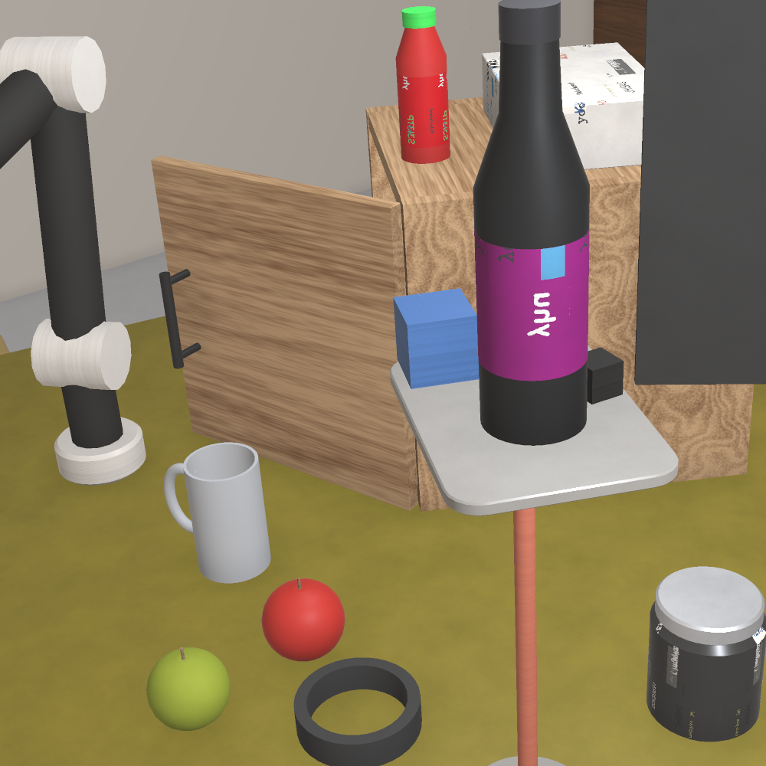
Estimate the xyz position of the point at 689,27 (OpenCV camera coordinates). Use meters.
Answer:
(0.239, -0.278, 0.994)

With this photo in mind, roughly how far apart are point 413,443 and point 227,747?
0.35 metres

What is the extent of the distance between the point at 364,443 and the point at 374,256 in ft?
0.65

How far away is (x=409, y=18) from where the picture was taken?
1.11m

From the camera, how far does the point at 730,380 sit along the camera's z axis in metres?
1.13

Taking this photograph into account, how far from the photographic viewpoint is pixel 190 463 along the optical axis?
1.12m

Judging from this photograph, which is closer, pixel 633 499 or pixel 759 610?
pixel 759 610

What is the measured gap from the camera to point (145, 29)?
3.88m

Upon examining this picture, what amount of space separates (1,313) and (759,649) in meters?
3.27

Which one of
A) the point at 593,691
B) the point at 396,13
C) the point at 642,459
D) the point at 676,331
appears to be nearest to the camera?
the point at 642,459

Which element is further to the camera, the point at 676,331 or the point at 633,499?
the point at 633,499

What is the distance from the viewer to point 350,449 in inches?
48.24

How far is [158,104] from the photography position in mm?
3997

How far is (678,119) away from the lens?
1.03 meters

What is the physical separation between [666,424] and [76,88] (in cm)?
62.7

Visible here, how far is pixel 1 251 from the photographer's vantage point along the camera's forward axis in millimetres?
3845

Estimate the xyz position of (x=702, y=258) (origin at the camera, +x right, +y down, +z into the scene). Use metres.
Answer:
(0.272, -0.106, 1.082)
